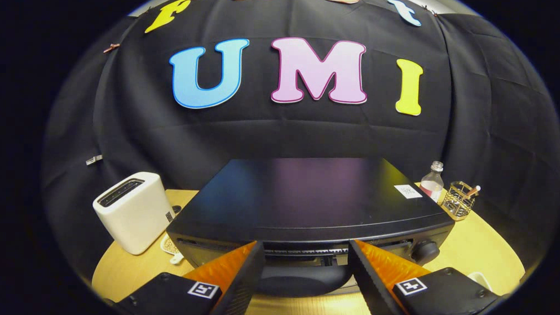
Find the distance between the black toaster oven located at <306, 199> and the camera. ~200 millimeters
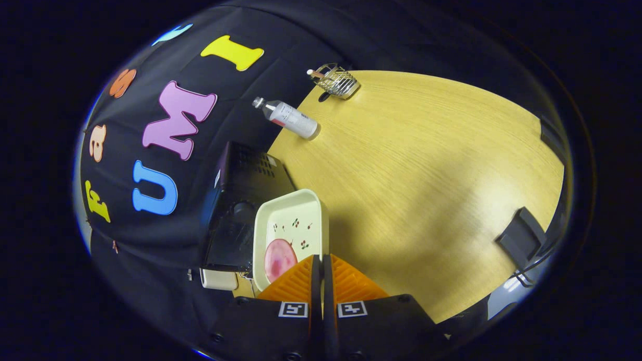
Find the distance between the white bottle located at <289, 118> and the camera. ~388 millimeters
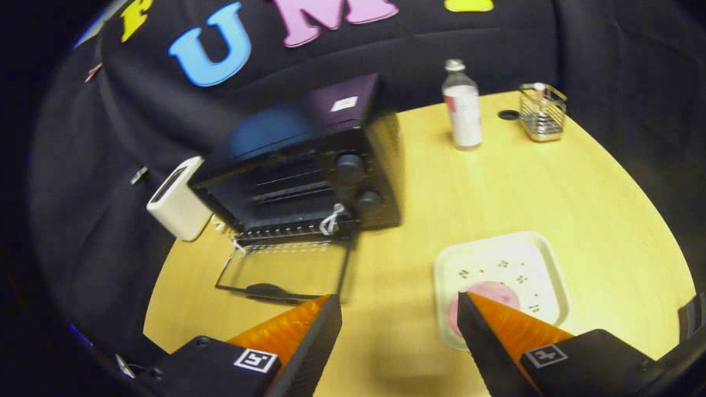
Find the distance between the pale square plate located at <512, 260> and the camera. ~268 millimeters
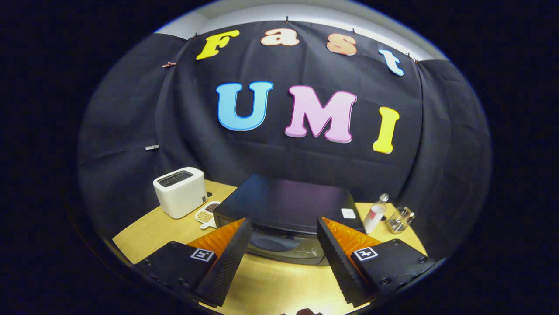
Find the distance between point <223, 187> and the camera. ~708 millimeters
